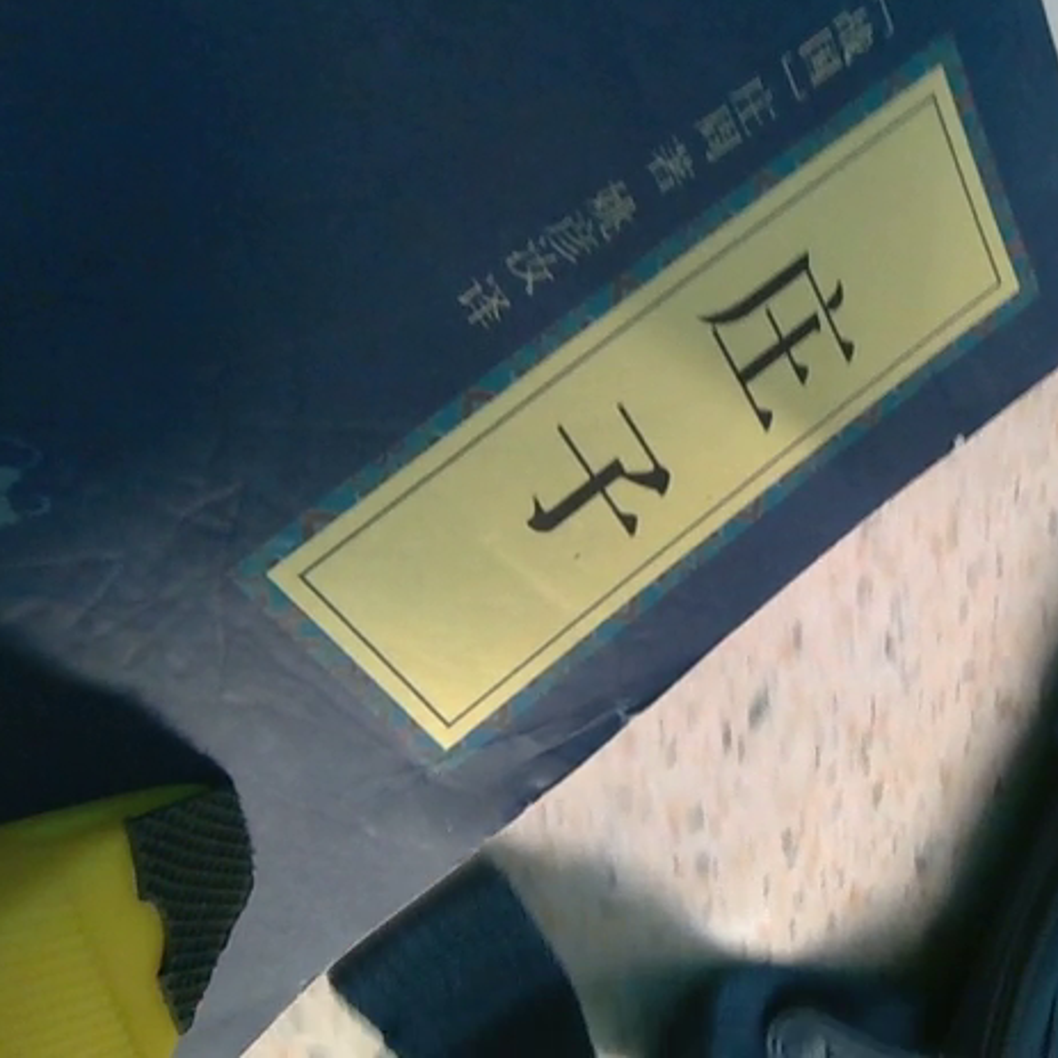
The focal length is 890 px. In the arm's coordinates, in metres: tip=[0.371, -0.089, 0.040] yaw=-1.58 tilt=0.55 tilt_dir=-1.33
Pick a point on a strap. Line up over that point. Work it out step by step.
Strap: at (439, 979)
Going straight down, the gripper lands at: (575, 742)
Offset right in the picture ≈ -0.018 m
Offset up in the picture ≈ -0.036 m
Picture right, in the arm's axes = (cos(yaw), sin(yaw)) = (cos(-1.58), sin(-1.58)) = (-0.009, -1.000)
Picture up, in the arm's axes = (-sin(yaw), cos(yaw)) = (1.000, -0.009)
Move = offset right · picture right + offset up · picture up = -0.018 · (-0.009, -1.000) + (-0.036) · (1.000, -0.009) = (-0.036, 0.018) m
Goal = tip + move = (0.371, -0.089) + (-0.036, 0.018) = (0.335, -0.071) m
Length of the move = √((-0.036)² + 0.018²) = 0.040 m
Lined up before moving (within 0.02 m)? 0.040 ≥ 0.02, so no
